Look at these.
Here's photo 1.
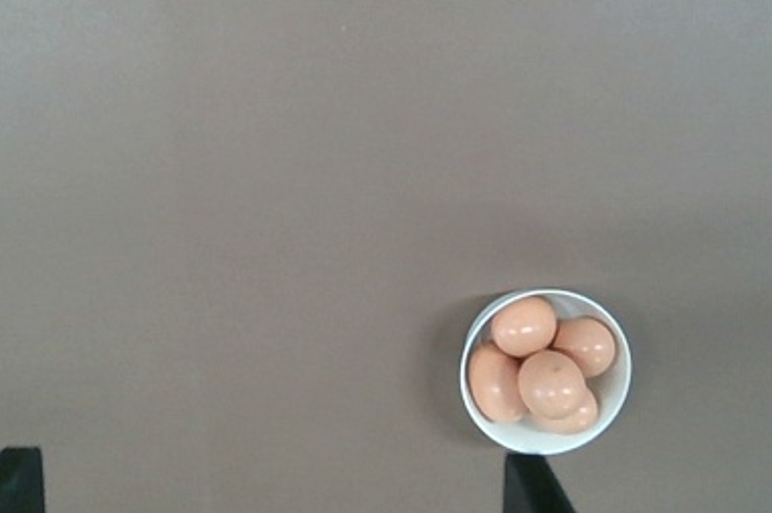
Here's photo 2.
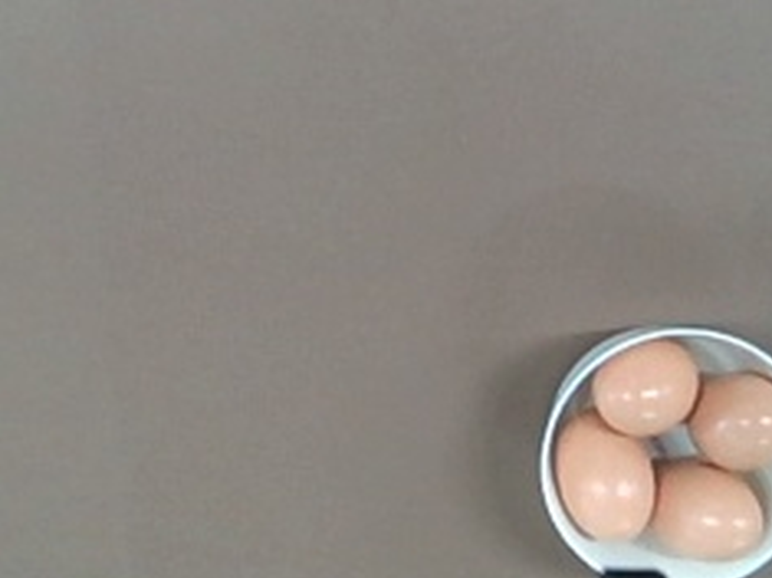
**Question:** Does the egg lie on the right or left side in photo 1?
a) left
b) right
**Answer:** b)

